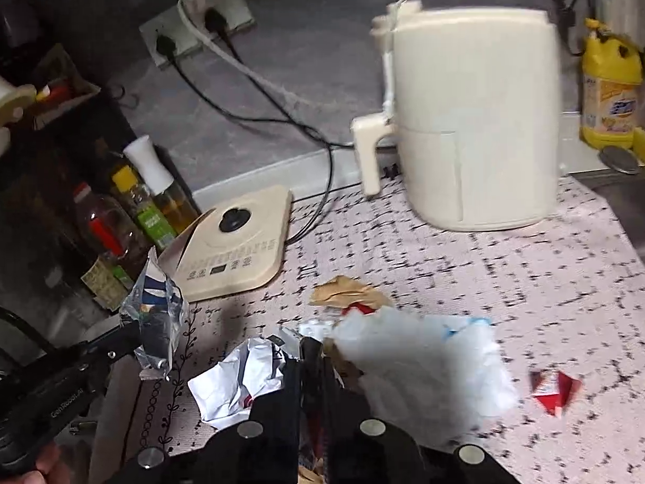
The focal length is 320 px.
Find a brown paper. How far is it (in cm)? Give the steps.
Position in the image: (339, 291)
Edge pixels: (314, 288), (388, 297)
Span in pixels = √((388 - 314)² + (297 - 288)²) = 75 px
Real span ≈ 6.7 cm
Distance from the camera = focal length × real span / span in pixels = 320 × 6.7 / 75 = 28.6 cm
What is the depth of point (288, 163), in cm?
53.9
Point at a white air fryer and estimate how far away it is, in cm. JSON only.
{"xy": [474, 78], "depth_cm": 21.3}
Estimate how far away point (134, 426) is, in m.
0.32
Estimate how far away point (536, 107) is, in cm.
21.5
